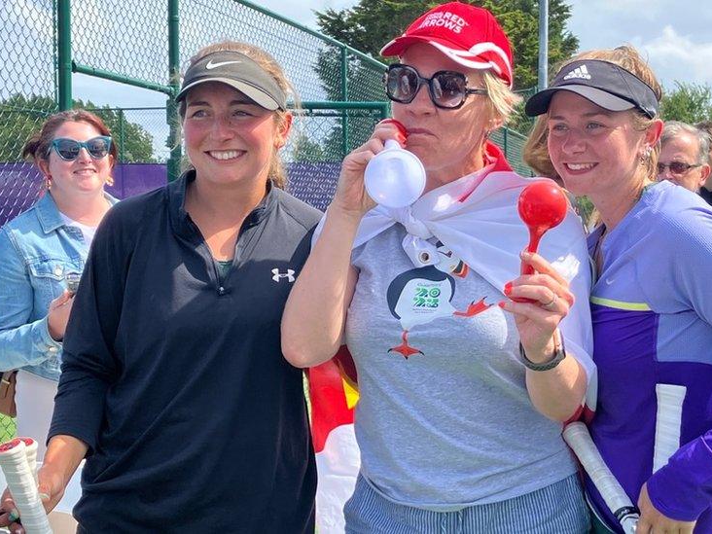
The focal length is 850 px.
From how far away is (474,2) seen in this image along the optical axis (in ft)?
129

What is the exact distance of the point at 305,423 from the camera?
7.78 feet

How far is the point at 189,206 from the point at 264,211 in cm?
21

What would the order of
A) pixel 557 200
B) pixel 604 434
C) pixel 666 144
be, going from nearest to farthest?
pixel 557 200, pixel 604 434, pixel 666 144

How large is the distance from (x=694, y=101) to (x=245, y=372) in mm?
43338

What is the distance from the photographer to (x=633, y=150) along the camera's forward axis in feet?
6.74

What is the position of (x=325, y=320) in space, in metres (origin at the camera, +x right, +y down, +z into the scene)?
(-0.07, 0.13, 2.05)

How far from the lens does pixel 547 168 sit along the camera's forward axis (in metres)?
2.47

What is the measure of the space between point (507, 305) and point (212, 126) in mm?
1012

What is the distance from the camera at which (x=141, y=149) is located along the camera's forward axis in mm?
19988

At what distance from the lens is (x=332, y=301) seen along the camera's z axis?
204cm

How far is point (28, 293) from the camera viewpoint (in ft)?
11.3

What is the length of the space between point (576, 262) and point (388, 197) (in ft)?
1.57

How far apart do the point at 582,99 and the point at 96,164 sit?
2.38m

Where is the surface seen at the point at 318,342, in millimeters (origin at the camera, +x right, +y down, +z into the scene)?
(-90, 184, 2074)

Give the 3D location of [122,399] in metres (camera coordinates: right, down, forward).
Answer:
(-0.61, 0.35, 2.27)

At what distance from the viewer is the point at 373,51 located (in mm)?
44049

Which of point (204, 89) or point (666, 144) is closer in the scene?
point (204, 89)

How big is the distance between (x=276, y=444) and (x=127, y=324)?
0.49 m

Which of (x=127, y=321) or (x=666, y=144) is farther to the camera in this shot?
(x=666, y=144)

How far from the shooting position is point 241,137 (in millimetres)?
2297

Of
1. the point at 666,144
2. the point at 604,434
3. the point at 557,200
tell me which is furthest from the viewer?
the point at 666,144

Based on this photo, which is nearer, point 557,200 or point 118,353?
point 557,200
